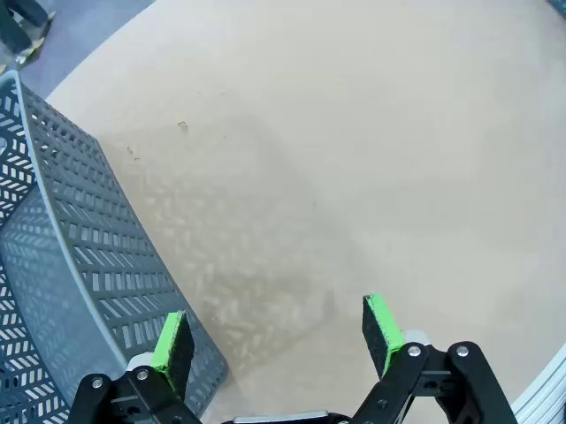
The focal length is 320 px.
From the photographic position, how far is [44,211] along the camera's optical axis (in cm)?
28.1

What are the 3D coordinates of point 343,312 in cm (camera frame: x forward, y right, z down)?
(24.1, 4.8, 7.7)

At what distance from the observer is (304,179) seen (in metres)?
0.26

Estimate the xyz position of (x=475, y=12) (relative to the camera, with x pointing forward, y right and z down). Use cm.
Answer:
(26.8, 22.3, -23.3)

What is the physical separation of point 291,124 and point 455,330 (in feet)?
0.74

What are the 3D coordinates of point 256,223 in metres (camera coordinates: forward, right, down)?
(0.258, -0.021, 0.008)

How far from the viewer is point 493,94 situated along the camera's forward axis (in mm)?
253

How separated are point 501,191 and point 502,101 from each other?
0.10 m

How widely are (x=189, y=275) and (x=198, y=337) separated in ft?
0.18

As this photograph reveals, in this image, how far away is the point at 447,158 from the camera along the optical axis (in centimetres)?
24.9

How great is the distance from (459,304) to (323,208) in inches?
5.58

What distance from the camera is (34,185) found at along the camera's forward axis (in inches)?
11.29

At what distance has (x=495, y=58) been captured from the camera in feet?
0.84

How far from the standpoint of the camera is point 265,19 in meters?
0.29

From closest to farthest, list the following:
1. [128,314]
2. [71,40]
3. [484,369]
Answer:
[484,369] < [128,314] < [71,40]

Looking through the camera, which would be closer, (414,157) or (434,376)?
(434,376)

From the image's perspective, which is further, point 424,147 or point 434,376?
point 424,147

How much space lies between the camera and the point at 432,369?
3.34 inches

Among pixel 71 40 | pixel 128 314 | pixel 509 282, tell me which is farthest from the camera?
pixel 71 40

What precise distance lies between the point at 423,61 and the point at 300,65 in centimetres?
12.1

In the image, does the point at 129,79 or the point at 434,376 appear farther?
the point at 129,79

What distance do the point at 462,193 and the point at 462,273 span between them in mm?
68

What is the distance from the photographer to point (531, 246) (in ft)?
0.75
